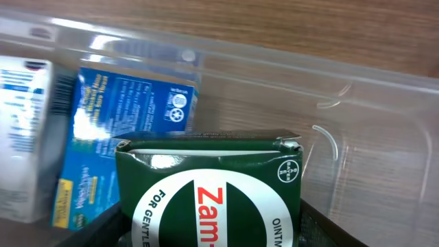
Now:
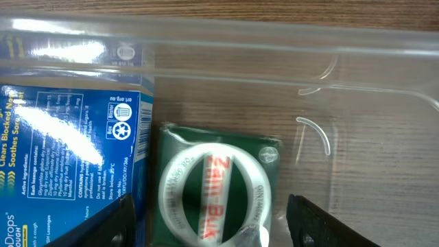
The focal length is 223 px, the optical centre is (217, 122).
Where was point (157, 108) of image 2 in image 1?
[199, 103]
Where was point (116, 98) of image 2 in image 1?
[176, 89]
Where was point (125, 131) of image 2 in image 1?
[179, 115]
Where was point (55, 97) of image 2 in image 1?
[129, 83]
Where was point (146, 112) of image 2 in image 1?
[194, 104]
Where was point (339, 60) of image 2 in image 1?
[353, 84]
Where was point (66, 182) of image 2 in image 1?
hidden
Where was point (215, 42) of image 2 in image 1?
[254, 57]
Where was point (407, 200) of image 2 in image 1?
[398, 211]
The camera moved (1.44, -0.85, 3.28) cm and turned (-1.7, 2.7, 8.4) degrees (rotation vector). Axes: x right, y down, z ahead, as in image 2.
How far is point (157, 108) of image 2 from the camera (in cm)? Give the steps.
Match in image 1: (199, 103)
Lens distortion: small
Corrected for the turn = (199, 103) rotated by (1.7, -2.7, -8.4) degrees = (185, 100)
Shift in x = 185 - 157 = 28 px
Pixels from centre = 185 - 217 = -32 px
Depth = (focal length * move right - pixels from centre * move ahead) / shift = (223 * 1.44 - (-32) * 3.28) / 28 = (321.12 - (-104.96)) / 28 = 426.08 / 28 = 15.2 cm
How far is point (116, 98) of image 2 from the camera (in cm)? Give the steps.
Match in image 1: (176, 89)
Lens distortion: small
Corrected for the turn = (176, 89) rotated by (1.7, -2.7, -8.4) degrees = (160, 89)
Shift in x = 160 - 116 = 44 px
Pixels from centre = 160 - 217 = -57 px
Depth = (focal length * move right - pixels from centre * move ahead) / shift = (223 * 1.44 - (-57) * 3.28) / 44 = (321.12 - (-186.96)) / 44 = 508.08 / 44 = 11.5 cm
